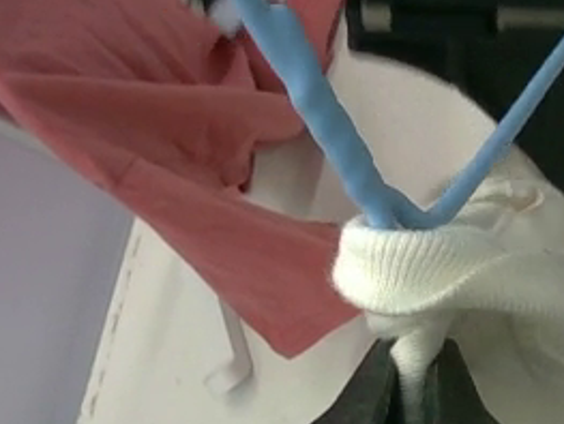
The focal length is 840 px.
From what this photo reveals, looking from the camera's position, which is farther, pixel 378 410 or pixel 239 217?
pixel 239 217

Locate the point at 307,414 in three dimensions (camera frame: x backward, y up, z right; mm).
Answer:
(-611, -148, 19)

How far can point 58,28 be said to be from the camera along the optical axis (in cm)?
46.0

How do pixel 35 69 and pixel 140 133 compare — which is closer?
pixel 35 69

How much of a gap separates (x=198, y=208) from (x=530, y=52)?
0.714ft

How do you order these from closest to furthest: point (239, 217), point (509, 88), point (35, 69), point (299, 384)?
1. point (509, 88)
2. point (35, 69)
3. point (239, 217)
4. point (299, 384)

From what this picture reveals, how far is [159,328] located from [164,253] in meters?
0.070

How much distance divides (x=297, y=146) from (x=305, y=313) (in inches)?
8.90

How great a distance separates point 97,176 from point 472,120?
288 mm

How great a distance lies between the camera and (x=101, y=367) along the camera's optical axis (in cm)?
78.8

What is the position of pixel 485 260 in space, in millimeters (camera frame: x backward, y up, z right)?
(-126, -7, 31)

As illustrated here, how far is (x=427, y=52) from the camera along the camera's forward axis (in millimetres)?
292

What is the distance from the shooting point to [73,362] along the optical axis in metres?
0.814

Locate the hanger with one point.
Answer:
(260, 11)

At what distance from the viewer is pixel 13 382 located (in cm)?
77.8

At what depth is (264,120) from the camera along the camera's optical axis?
579 millimetres

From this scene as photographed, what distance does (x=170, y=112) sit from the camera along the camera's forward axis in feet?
1.603

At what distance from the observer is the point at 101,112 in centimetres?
44.3
